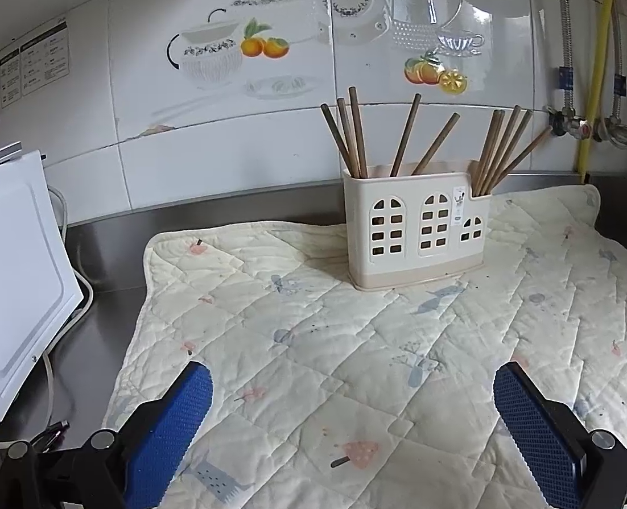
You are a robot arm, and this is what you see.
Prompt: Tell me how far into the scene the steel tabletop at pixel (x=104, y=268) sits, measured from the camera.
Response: Roughly 52.1 cm.

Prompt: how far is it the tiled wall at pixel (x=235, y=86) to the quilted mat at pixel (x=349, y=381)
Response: Roughly 40.0 cm.

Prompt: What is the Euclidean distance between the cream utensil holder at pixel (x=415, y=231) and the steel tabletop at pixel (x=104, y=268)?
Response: Roughly 49.5 cm.

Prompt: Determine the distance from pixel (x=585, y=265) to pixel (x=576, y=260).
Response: Roughly 2.2 cm.

